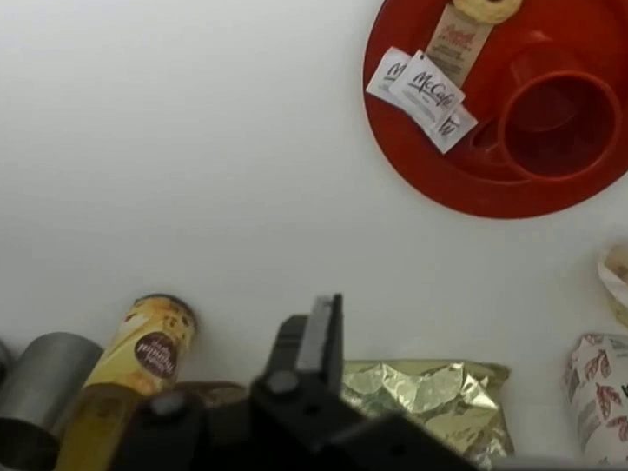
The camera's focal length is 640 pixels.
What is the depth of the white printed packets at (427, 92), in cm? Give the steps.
Real size: about 4.8 cm
Opposite edges: (408, 116), (443, 73)
Size in pixels = sqrt((443 - 408)^2 + (116 - 73)^2) = 55 px
Distance = focal length * real size / size in pixels = 640 * 4.8 / 55 = 55.9 cm
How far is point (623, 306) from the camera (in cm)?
62.3
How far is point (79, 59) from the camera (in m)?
0.562
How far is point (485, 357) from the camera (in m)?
0.748
